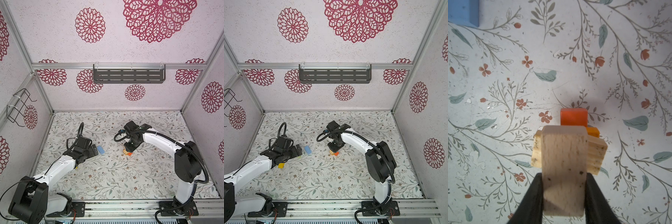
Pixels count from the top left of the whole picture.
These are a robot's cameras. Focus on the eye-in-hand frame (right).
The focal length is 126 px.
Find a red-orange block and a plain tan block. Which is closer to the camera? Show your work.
Red-orange block: pixel (573, 120), depth ≈ 13.5 cm
Plain tan block: pixel (563, 155), depth ≈ 7.7 cm
Depths: 7.7 < 13.5
Answer: plain tan block
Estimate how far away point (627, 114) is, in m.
0.16
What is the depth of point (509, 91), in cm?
16.2
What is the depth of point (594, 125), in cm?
16.8
